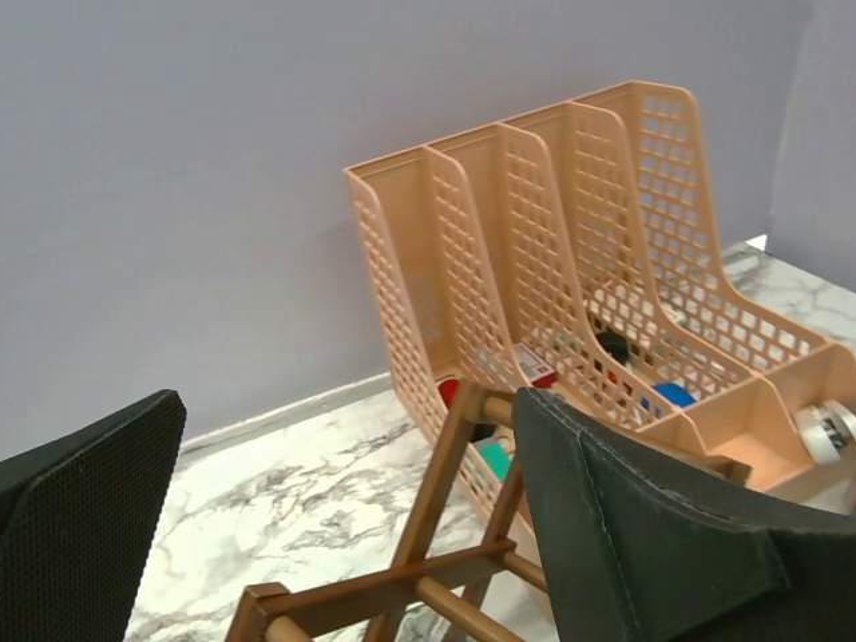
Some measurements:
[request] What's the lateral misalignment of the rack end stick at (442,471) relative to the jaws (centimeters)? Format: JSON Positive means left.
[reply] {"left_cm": -4.4}
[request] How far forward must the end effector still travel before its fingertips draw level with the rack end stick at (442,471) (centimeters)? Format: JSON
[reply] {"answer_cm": 6.0}
